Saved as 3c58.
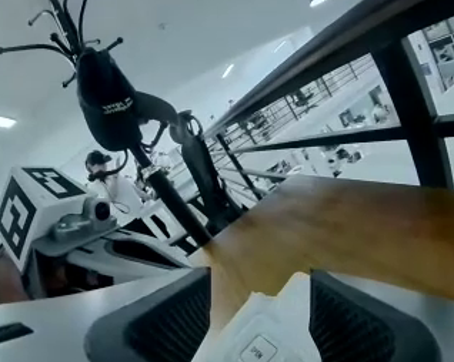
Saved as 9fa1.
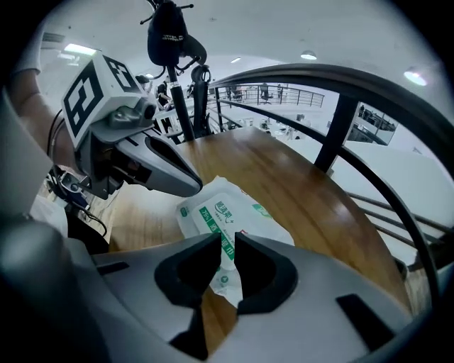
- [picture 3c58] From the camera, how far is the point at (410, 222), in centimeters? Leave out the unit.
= 22.1
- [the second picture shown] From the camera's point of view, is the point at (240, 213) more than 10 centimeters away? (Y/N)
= Y
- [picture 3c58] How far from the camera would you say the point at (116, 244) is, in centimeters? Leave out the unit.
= 19.8
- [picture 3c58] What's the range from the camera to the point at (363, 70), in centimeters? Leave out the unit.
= 461.6
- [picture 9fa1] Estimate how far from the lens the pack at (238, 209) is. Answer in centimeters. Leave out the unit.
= 15.4
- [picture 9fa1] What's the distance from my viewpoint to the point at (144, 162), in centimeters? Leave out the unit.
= 8.7
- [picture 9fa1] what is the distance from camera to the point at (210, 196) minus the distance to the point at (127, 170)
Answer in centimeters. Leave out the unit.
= 8.2
